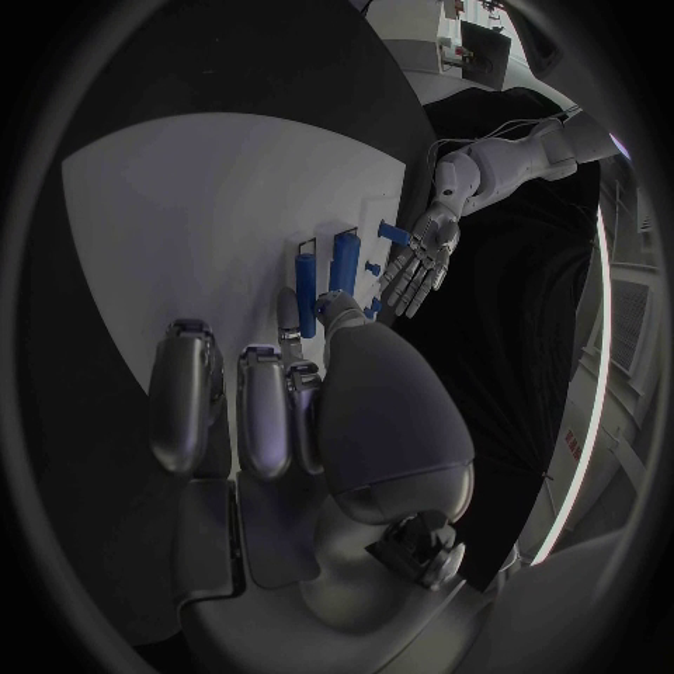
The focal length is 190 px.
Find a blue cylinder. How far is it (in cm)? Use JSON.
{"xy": [347, 246], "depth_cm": 17.2}
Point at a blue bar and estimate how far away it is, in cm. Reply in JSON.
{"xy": [400, 238], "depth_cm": 25.5}
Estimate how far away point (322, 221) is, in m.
0.161
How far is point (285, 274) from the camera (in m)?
0.151
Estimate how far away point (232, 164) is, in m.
0.079
